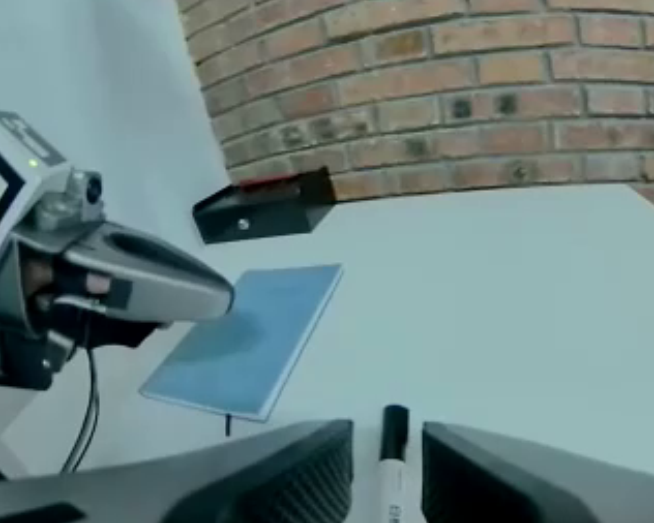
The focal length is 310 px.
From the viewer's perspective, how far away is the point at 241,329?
317 mm

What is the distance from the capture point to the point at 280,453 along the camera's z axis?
78 millimetres

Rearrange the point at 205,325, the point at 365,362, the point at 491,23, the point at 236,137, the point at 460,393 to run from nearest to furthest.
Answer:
the point at 460,393 < the point at 365,362 < the point at 205,325 < the point at 491,23 < the point at 236,137

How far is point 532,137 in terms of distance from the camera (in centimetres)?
44.2

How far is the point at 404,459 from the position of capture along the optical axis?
15.7 cm

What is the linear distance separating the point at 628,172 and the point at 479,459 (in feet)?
2.05

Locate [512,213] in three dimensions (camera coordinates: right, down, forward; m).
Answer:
(0.264, -0.072, 0.398)

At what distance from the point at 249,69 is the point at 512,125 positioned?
1.639ft

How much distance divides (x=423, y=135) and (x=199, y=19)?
0.51 m

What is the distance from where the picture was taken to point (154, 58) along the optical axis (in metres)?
0.53

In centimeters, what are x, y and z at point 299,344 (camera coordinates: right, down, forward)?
(-2.6, 7.3, 27.3)

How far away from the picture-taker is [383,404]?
0.652ft

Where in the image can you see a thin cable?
(90,418)

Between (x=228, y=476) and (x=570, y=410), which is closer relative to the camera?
(x=228, y=476)

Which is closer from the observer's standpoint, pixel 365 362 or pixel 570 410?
pixel 570 410

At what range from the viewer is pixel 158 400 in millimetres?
269

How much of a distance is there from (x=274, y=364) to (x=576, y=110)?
1.907 ft

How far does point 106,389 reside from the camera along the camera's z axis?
30.6 cm
